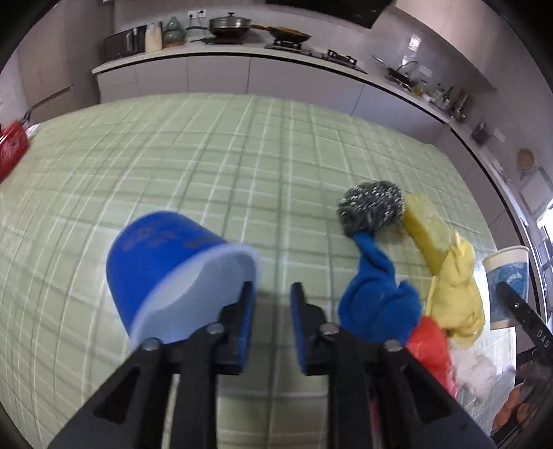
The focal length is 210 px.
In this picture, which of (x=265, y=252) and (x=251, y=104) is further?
(x=251, y=104)

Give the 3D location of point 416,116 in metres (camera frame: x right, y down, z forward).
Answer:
(1.108, -0.905, 1.122)

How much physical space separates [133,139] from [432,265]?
1.281 ft

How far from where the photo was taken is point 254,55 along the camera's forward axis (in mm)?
950

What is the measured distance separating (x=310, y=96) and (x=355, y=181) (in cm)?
129.8

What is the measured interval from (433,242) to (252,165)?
21.1 cm

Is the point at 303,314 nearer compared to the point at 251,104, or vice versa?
the point at 303,314

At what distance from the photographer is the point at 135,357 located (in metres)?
0.057

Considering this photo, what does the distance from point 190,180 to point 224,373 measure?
172 mm

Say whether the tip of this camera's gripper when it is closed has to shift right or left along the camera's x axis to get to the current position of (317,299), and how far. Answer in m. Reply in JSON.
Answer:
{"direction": "right", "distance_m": 0.035}

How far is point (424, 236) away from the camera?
183 mm

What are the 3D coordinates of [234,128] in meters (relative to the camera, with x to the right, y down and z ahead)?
(-0.046, -0.140, 0.247)

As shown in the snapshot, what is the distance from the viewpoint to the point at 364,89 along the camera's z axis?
3.474ft

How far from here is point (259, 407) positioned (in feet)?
0.332

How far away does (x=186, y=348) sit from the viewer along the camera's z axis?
0.065 m

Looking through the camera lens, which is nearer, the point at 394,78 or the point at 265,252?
the point at 265,252

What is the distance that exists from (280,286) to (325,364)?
84 mm

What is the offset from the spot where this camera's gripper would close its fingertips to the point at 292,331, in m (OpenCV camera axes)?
(0.015, 0.031, 0.002)

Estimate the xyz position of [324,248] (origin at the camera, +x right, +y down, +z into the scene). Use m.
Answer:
(0.045, 0.011, 0.171)

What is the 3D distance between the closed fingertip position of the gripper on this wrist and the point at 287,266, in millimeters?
33

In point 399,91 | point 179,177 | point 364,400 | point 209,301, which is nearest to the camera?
point 364,400

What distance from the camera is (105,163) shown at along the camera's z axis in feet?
0.616

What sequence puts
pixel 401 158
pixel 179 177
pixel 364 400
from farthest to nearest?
pixel 401 158, pixel 179 177, pixel 364 400

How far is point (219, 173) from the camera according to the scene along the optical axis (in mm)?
199

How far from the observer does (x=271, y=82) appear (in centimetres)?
110.9

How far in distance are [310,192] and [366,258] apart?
3.28 inches

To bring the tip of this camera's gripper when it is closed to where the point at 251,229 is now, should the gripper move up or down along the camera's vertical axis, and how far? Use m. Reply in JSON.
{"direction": "up", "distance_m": 0.039}
